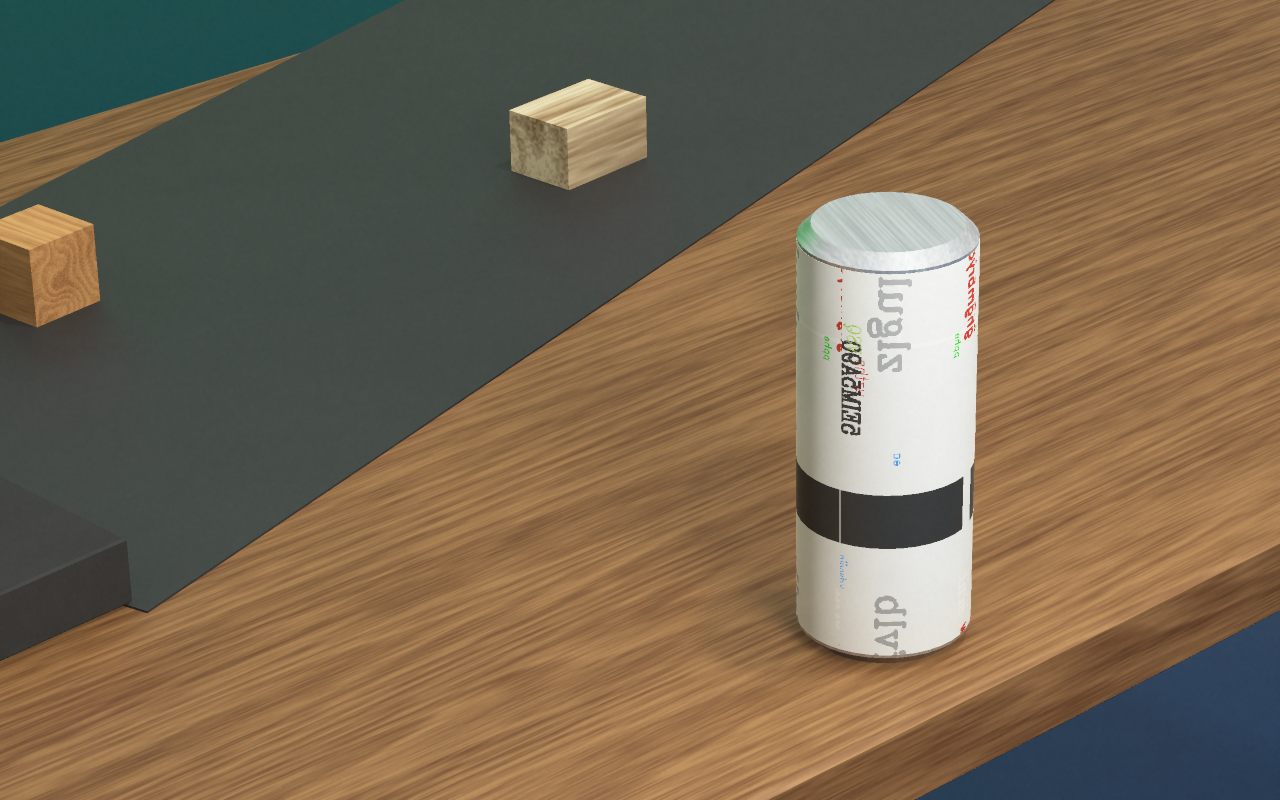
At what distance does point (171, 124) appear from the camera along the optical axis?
1476 millimetres

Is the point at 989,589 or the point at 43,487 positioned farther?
the point at 43,487

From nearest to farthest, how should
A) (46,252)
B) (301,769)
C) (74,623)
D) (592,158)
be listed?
1. (301,769)
2. (74,623)
3. (46,252)
4. (592,158)

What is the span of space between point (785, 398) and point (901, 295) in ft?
0.741

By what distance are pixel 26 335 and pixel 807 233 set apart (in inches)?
14.92

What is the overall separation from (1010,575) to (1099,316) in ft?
0.660

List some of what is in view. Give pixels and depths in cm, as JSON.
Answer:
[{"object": "block", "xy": [46, 265], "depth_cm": 128.9}]

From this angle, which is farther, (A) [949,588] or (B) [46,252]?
(B) [46,252]

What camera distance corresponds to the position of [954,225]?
1024 mm

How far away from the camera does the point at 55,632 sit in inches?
42.75

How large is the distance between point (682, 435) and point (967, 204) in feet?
0.752

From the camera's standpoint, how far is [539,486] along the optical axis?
3.852 ft

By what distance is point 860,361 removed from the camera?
1019 mm

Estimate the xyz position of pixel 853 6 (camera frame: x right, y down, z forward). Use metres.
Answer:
(0.096, -0.176, 1.593)

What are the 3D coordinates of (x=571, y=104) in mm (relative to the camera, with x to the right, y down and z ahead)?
(-27, -118, 1416)

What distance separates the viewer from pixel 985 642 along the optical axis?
1075 mm

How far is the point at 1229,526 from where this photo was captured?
1140mm

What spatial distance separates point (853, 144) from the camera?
1444 mm
